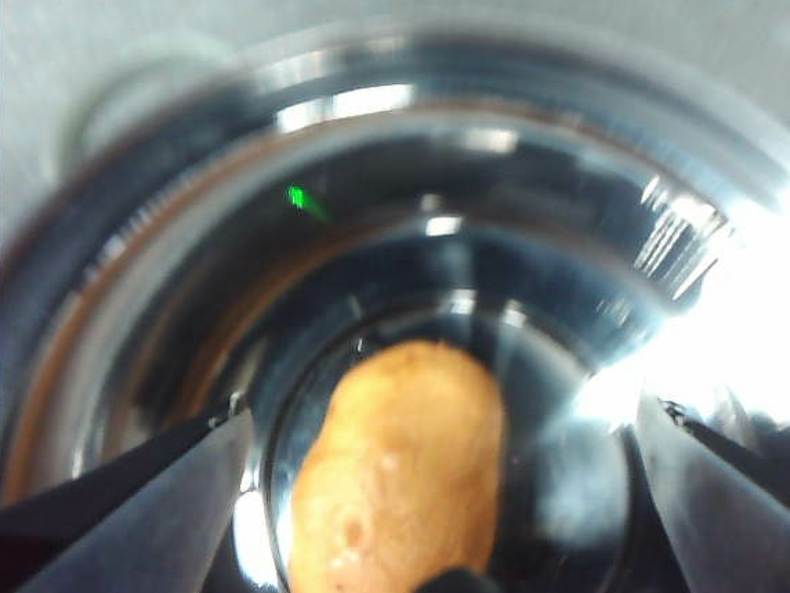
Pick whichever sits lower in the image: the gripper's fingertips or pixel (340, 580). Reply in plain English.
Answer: In the image, pixel (340, 580) appears lower than the gripper's fingertips.
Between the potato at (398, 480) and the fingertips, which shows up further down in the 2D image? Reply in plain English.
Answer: In the 2D image, the potato at (398, 480) appears further down.
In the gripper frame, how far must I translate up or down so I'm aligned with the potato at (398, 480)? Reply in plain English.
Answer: To bring the jaws onto the potato at (398, 480) vertically in the wrist view, the gripper should travel 0.030m down.
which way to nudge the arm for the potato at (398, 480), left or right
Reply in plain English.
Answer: To grasp the potato at (398, 480), the jaws have to slide left.
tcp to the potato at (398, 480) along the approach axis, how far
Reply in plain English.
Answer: Moving straight along its axis, the tool tip reaches the level of the potato at (398, 480) after 0.016m.
